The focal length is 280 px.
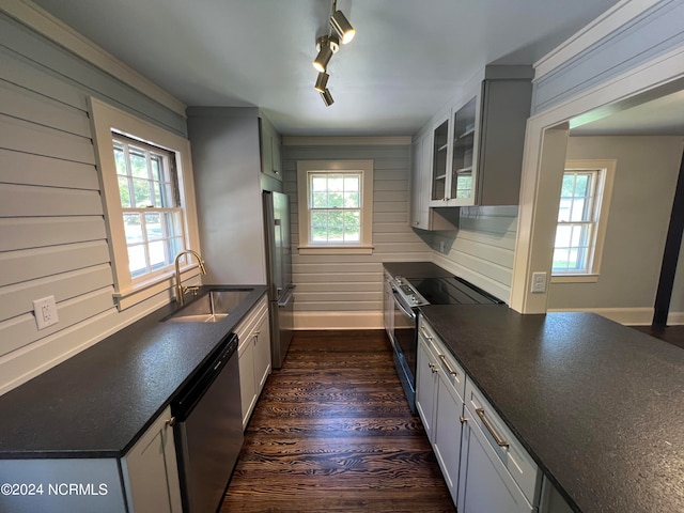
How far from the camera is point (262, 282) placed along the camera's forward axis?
2607mm

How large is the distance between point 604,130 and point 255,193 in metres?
3.88

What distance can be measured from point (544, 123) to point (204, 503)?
2.66 m

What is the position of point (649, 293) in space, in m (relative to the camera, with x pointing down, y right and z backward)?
(0.48, 3.98, -3.62)

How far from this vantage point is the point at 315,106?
2.39 metres

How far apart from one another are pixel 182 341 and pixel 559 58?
253 centimetres

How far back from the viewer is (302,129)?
314cm

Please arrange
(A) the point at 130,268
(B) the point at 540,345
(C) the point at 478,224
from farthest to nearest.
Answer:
(C) the point at 478,224 > (A) the point at 130,268 > (B) the point at 540,345

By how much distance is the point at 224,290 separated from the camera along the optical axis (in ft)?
8.09

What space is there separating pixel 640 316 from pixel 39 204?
5.85m

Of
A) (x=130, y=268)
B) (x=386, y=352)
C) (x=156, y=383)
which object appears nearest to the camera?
(x=156, y=383)

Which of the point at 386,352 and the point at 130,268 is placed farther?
the point at 386,352

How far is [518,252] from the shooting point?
183 centimetres

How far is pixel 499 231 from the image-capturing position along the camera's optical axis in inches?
82.4

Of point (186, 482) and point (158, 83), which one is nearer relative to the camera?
point (186, 482)

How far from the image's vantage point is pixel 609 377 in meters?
1.14

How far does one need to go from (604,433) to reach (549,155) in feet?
4.69

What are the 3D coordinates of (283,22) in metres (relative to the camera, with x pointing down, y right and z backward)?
(-1.07, -0.27, -1.28)

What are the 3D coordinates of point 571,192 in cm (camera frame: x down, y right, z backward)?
(-81, 293, -357)

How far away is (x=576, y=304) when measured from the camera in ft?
12.1

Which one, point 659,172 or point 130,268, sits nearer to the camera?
point 130,268

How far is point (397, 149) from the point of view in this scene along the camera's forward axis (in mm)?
3527

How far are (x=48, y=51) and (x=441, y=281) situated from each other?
2.96m
